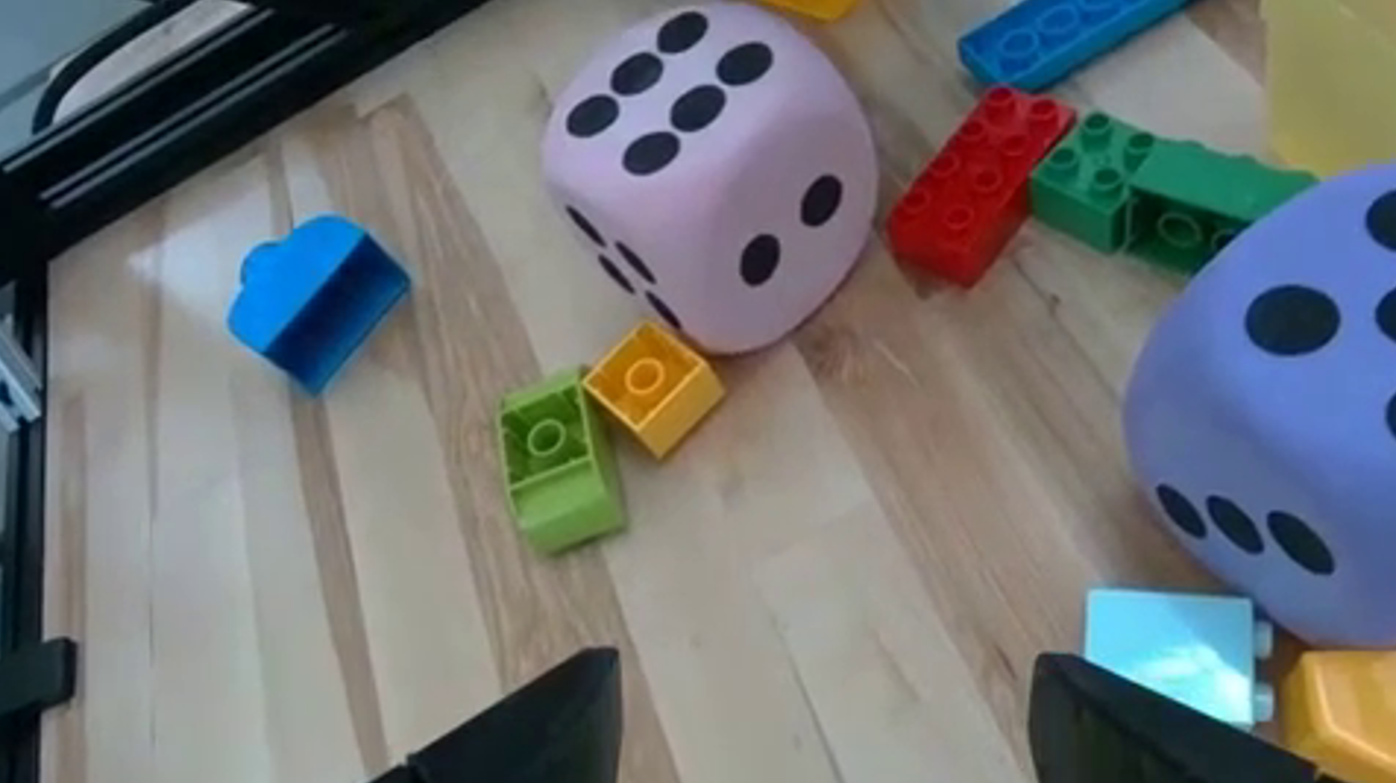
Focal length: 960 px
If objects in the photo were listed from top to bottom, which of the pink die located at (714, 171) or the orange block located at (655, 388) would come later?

the orange block

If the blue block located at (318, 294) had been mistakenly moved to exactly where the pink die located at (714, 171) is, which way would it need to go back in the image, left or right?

left

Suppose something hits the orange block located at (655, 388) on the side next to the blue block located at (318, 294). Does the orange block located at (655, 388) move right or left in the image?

right

